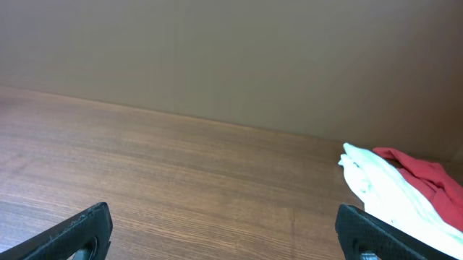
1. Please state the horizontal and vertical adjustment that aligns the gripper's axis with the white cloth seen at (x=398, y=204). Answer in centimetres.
26.3 cm right; 18.7 cm down.
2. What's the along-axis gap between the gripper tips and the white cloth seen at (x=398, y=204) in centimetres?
21.2 cm.
